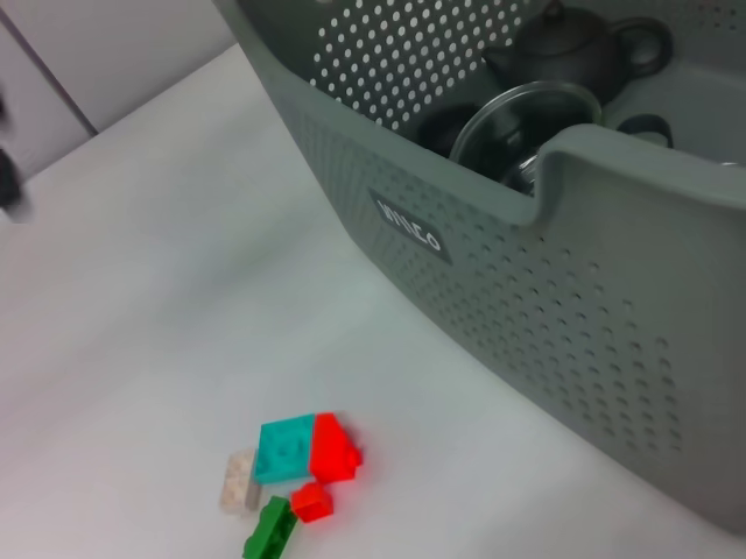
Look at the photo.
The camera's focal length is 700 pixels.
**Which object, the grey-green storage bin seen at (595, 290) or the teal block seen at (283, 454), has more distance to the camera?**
the teal block

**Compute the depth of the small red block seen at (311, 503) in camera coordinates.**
0.328 meters

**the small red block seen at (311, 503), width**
0.018 meters

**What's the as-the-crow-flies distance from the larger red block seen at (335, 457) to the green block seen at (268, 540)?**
0.047 meters

